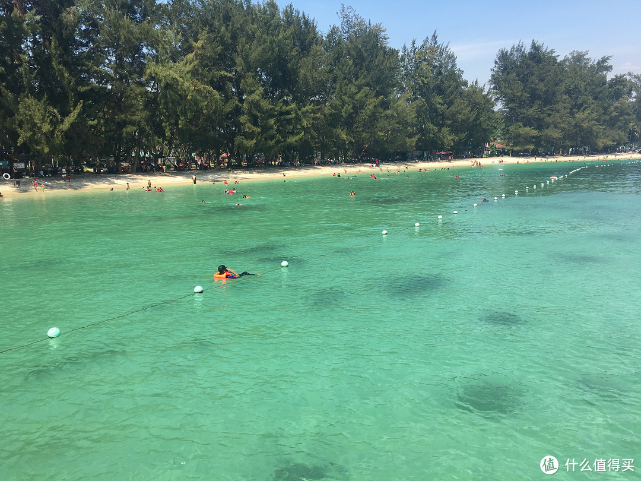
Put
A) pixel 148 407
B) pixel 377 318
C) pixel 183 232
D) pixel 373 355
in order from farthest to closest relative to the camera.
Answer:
pixel 183 232
pixel 377 318
pixel 373 355
pixel 148 407

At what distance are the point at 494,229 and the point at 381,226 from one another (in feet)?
28.8

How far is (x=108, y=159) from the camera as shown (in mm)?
79688

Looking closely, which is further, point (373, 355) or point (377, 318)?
point (377, 318)

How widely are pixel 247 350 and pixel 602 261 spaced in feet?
69.2

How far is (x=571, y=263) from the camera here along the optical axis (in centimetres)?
2527

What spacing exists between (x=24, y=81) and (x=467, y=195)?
59922mm

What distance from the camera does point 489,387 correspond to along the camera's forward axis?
12.8m

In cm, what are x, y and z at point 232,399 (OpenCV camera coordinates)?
(-239, 431, 1246)

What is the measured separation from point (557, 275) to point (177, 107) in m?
65.7

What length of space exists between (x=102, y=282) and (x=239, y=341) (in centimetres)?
1089

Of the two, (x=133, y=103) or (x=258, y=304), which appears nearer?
(x=258, y=304)

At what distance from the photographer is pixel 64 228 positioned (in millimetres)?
38219

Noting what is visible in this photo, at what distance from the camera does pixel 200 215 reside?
148 feet

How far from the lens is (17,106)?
59.3 metres

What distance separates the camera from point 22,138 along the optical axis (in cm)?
5916

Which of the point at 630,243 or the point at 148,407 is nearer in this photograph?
the point at 148,407

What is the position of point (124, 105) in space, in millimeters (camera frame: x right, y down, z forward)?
(-30469, -20973, 71500)

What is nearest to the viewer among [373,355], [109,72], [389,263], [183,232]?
[373,355]

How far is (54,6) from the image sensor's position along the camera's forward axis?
65.0 meters

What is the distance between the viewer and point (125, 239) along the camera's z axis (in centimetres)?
3366

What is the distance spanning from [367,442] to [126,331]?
34.6ft

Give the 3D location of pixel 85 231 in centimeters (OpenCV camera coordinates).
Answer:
(-1877, -69, 3672)
